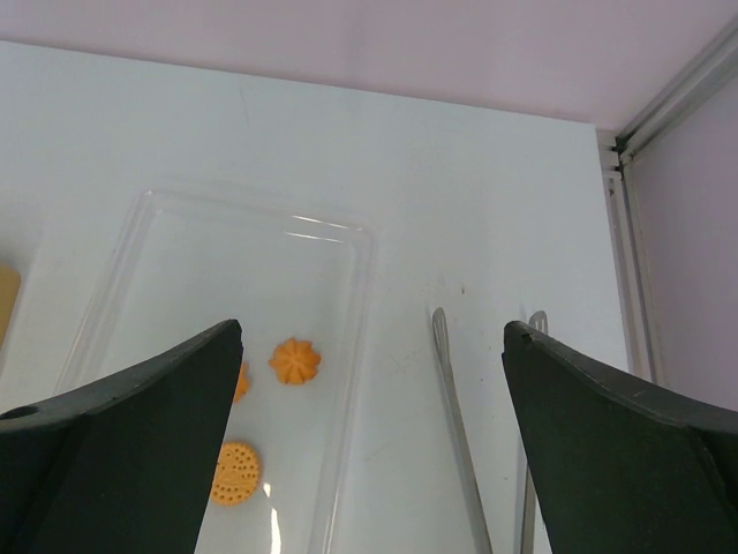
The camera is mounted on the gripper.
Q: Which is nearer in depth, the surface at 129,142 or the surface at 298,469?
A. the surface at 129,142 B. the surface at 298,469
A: B.
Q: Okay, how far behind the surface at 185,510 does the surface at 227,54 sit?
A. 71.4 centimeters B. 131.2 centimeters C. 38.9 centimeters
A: C.
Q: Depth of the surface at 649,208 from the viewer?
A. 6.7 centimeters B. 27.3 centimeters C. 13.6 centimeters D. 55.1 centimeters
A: D.
